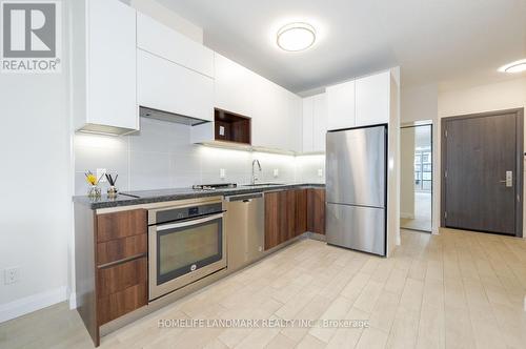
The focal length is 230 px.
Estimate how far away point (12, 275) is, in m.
1.754
